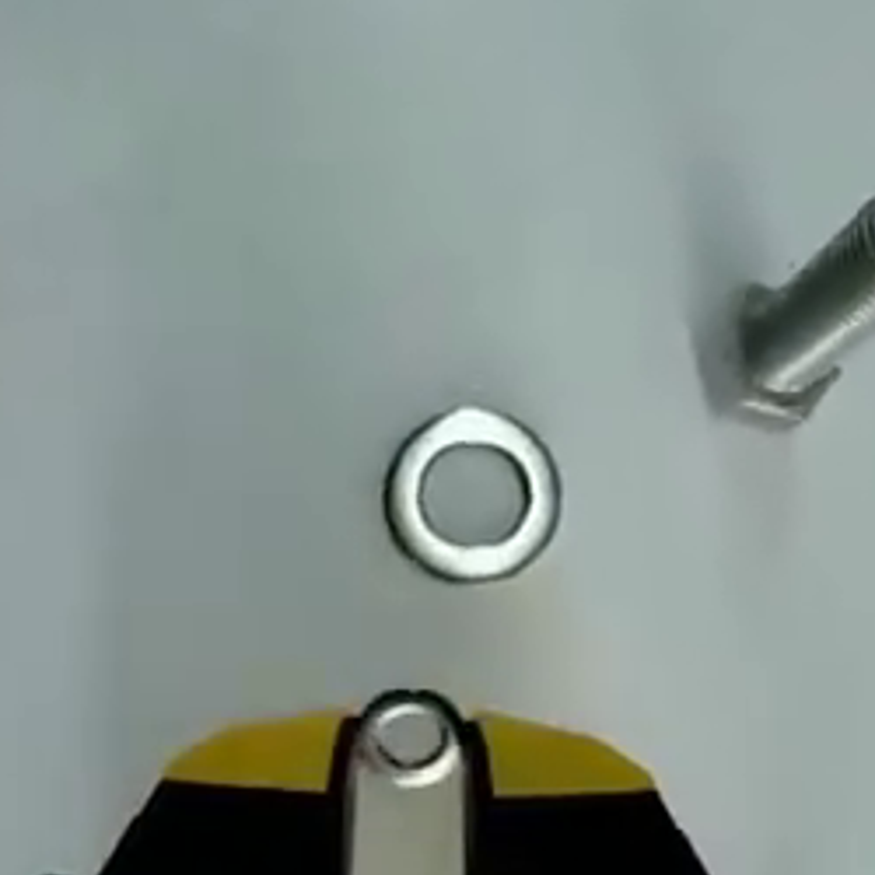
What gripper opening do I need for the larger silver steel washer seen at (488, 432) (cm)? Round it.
I'd estimate 3 centimetres.
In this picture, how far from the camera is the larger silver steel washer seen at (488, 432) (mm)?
Roughly 148 millimetres from the viewpoint.
